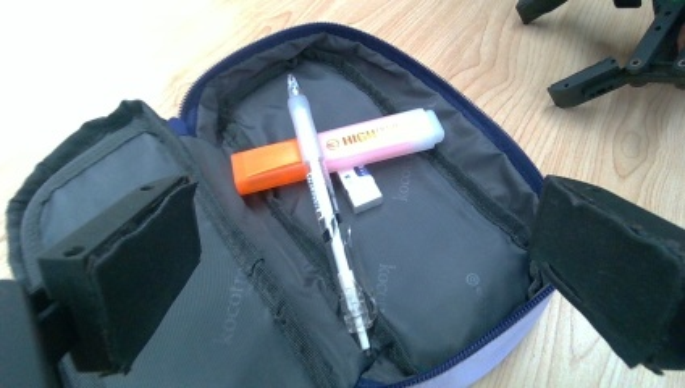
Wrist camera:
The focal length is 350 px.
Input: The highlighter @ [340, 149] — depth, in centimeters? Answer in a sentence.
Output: The highlighter @ [340, 149] lies at roughly 20 cm from the camera.
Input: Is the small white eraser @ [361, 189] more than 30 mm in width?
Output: No.
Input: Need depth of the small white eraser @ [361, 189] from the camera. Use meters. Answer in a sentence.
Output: From the viewpoint of this photo, the small white eraser @ [361, 189] is 0.20 m away.
